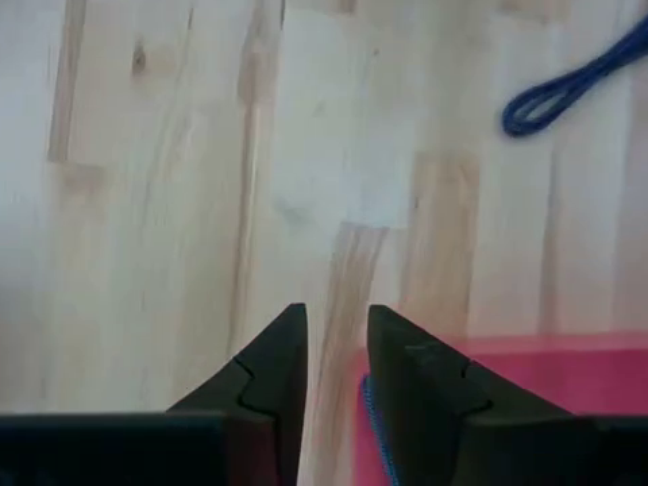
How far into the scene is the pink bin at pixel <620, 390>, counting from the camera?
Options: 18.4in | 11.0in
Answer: 11.0in
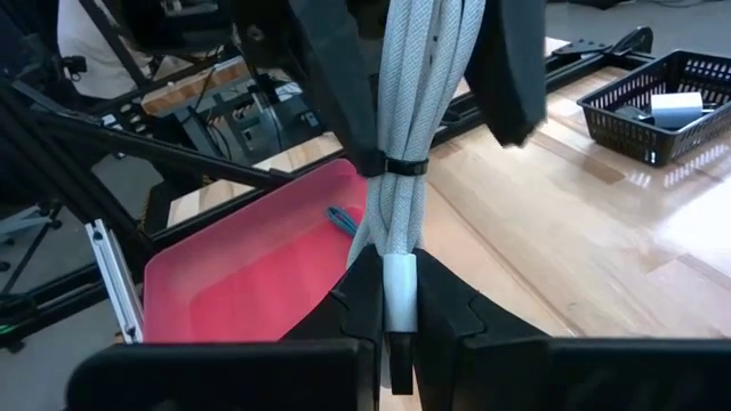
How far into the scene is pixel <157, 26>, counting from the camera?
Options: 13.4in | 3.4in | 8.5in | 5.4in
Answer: 5.4in
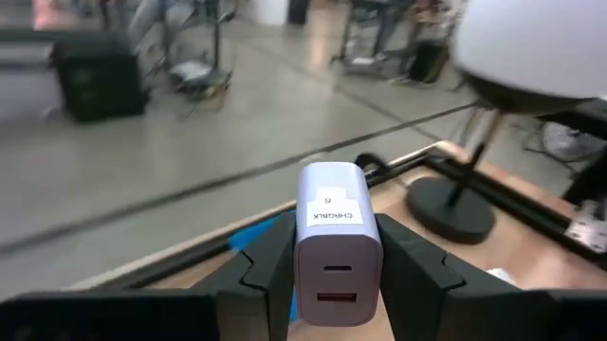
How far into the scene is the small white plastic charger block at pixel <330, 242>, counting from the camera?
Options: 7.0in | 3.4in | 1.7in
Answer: 3.4in
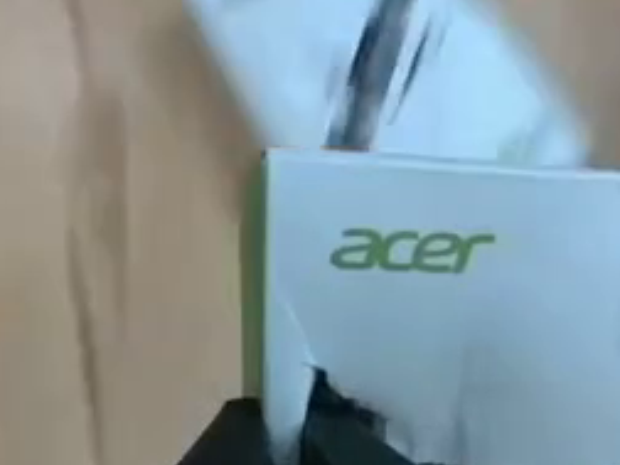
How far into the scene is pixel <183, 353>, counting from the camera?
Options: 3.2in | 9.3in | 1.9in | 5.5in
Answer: 9.3in
